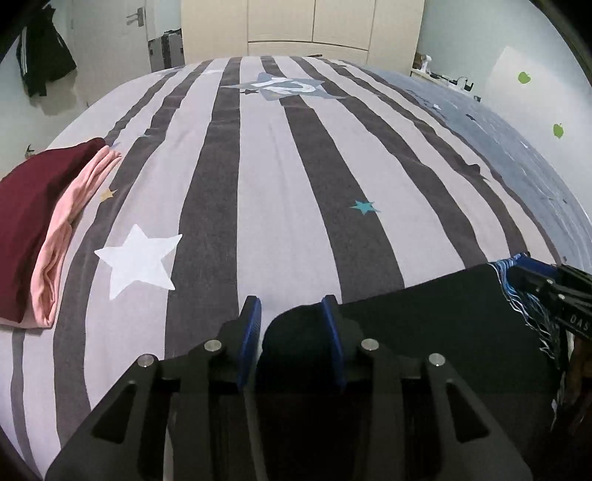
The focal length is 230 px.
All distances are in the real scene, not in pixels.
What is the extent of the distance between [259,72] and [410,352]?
0.57 m

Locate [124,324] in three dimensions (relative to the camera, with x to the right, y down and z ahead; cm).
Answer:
(-9.7, 4.7, 10.2)

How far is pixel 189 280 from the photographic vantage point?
0.12m

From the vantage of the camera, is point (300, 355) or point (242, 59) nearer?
point (300, 355)

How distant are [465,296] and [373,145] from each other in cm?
17.8

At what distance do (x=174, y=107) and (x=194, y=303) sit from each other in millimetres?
338

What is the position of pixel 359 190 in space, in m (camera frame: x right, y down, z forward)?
(0.055, -0.043, 0.174)

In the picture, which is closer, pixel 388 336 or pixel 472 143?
pixel 388 336

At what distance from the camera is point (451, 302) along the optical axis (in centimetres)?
11.4

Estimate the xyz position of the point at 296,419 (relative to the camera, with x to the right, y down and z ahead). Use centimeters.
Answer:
(0.2, 7.8, 8.0)

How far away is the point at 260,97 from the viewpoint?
0.30m

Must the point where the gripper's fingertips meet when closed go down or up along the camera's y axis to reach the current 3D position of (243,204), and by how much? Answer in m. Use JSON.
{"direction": "up", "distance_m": 0.063}

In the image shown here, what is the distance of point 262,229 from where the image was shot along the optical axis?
147 mm

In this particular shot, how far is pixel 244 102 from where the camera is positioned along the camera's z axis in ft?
0.94

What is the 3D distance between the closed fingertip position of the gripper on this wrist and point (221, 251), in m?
0.05

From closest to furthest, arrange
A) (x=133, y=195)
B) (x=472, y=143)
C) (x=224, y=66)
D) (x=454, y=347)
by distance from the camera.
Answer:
1. (x=454, y=347)
2. (x=133, y=195)
3. (x=472, y=143)
4. (x=224, y=66)

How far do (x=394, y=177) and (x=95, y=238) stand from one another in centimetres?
26.4

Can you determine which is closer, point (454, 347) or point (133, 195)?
point (454, 347)

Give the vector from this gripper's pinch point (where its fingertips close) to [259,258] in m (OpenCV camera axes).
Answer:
(-0.018, -0.026, 0.004)

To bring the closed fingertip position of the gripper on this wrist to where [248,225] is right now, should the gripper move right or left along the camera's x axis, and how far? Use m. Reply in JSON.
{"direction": "left", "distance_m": 0.028}

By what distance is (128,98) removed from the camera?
378mm

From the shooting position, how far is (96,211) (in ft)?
0.50

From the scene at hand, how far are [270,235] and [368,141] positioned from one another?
16.7cm

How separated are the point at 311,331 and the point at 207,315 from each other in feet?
0.18

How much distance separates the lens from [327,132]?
9.12 inches

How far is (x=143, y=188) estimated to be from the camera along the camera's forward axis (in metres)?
0.17

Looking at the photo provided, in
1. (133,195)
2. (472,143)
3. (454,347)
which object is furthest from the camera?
(472,143)
